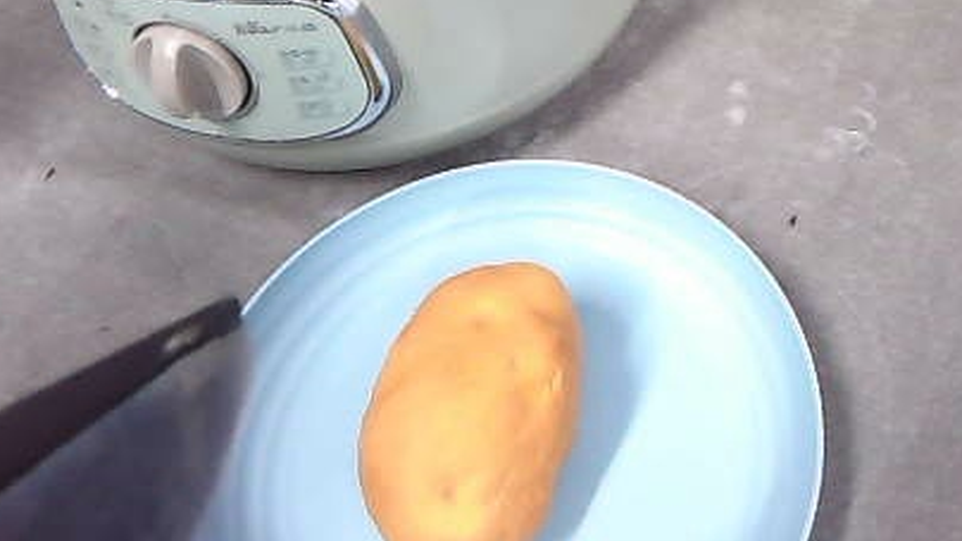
1. To move the light-blue plate near (x=691, y=475) closer to the middle of the picture, which way would it have to go, left or right? Format: JSON
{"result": "left"}
2. Which sideways error, right or left from the camera's view, does the gripper have when the potato is the reference? Format: JSON
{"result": "right"}
